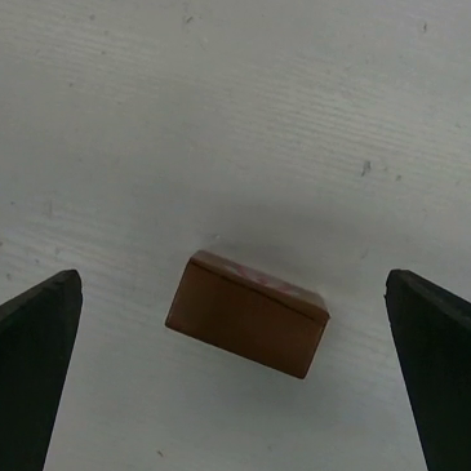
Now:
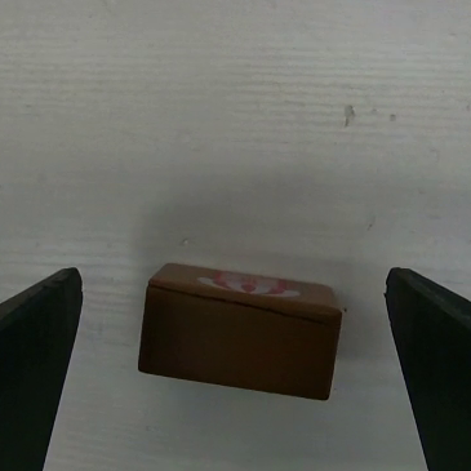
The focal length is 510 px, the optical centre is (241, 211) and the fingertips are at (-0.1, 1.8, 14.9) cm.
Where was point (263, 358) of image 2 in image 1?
[264, 335]
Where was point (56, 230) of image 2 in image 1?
[117, 204]
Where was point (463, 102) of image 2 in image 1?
[454, 179]
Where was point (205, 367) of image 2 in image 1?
[218, 333]
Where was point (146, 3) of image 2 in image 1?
[231, 47]
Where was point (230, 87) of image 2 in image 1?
[280, 125]
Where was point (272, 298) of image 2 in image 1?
[279, 292]
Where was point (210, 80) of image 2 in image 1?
[266, 117]
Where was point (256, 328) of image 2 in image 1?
[263, 312]
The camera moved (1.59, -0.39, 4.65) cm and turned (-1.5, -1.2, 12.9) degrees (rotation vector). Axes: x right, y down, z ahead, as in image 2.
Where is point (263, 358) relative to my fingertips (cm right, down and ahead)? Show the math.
In image 1: (264, 335)
Lens distortion: small
With the camera's turn undone = (264, 335) rotated by (1.5, 1.2, -12.9) degrees = (300, 312)
Disparity in y = 312 - 358 = -46 px
Pixels from centre = 312 - 211 = 101 px
Depth = (focal length · move down - pixels from centre · move ahead) / disparity = (510 · (-0.39) - 101 · 4.65) / (-46) = (-198.9 - 469.65) / (-46) = -668.55 / (-46) = 14.5 cm
Right of the camera = (x - centre x) · depth / focal length = (263 - 241) · 14.5 / 510 = 0.6 cm
Down from the camera = (y - centre y) · depth / focal length = (358 - 211) · 14.5 / 510 = 4.2 cm
Offset = (right, down, depth) - fingertips = (0.6, 4.2, 14.5) - (-0.1, 1.8, 14.9) = (0.7, 2.4, -0.4) cm
Between the fingers? maybe
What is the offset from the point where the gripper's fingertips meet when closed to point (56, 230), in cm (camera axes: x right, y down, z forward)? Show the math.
In image 1: (117, 204)
Lens distortion: small
With the camera's turn undone = (117, 204) rotated by (1.5, 1.2, -12.9) degrees = (128, 217)
Disparity in x = 128 - 56 = 72 px
Pixels from centre = 128 - 241 = -113 px
Depth = (focal length · move right - pixels from centre · move ahead) / disparity = (510 · 1.59 - (-113) · 4.65) / 72 = (810.9 - (-525.45)) / 72 = 1336.35 / 72 = 18.6 cm
Right of the camera = (x - centre x) · depth / focal length = (56 - 241) · 18.6 / 510 = -6.7 cm
Down from the camera = (y - centre y) · depth / focal length = (230 - 211) · 18.6 / 510 = 0.7 cm
Offset = (right, down, depth) - fingertips = (-6.7, 0.7, 18.6) - (-0.1, 1.8, 14.9) = (-6.6, -1.1, 3.7) cm
Between the fingers? no
